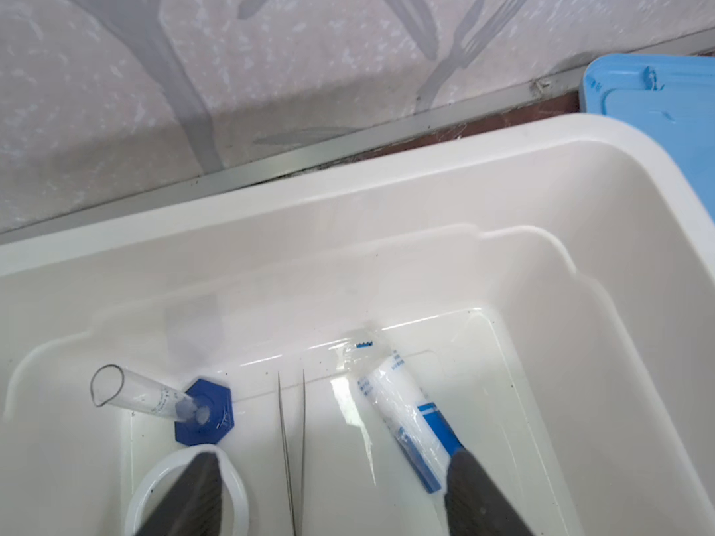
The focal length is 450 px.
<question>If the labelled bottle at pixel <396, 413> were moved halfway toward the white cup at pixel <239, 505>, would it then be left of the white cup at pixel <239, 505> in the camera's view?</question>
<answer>No.</answer>
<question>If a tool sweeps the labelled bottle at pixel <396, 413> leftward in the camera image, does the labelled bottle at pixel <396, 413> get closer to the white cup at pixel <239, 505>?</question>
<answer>Yes.</answer>
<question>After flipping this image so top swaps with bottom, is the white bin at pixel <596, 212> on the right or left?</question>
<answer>Right.</answer>
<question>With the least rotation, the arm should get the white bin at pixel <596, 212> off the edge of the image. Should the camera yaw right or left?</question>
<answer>Left.</answer>
